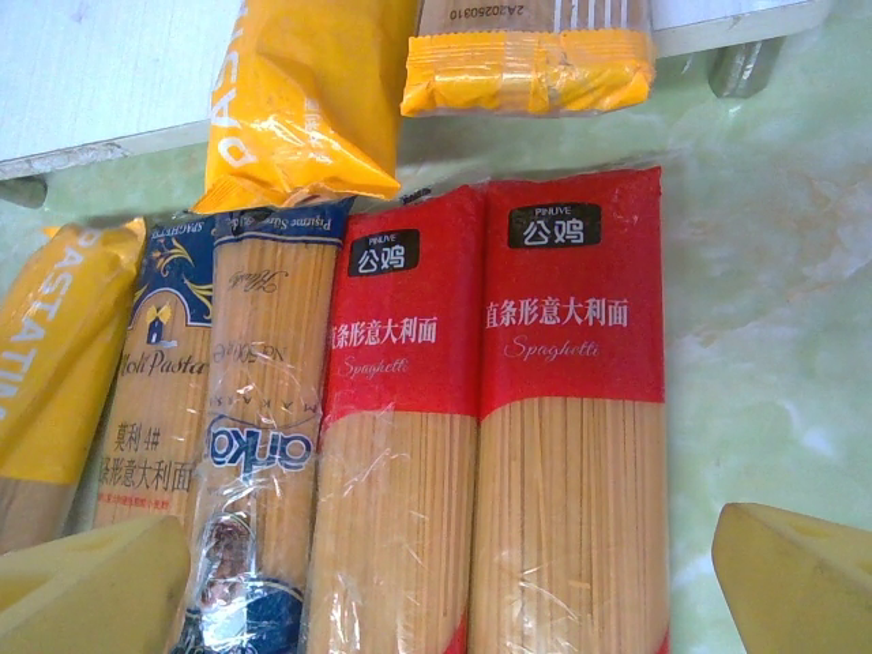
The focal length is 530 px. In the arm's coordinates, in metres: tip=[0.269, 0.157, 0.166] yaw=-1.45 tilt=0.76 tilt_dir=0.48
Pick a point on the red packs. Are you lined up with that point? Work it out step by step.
Red packs: pixel (402, 436)
Where the gripper would land if it went straight down: (549, 498)
Error right in the image ≈ -0.058 m
Error up in the image ≈ 0.025 m
Image right, in the arm's axes = (cos(yaw), sin(yaw)) = (cos(-1.45), sin(-1.45)) = (0.121, -0.993)
Image up, in the arm's axes = (-sin(yaw), cos(yaw)) = (0.993, 0.121)
Move = error right × image right + error up × image up = -0.058 × (0.121, -0.993) + 0.025 × (0.993, 0.121) = (0.018, 0.061) m
Goal = tip + move = (0.269, 0.157) + (0.018, 0.061) = (0.287, 0.218) m
Length of the move = √(0.018² + 0.061²) = 0.064 m
Lined up (within 0.02 m)? 0.064 ≥ 0.02, so no
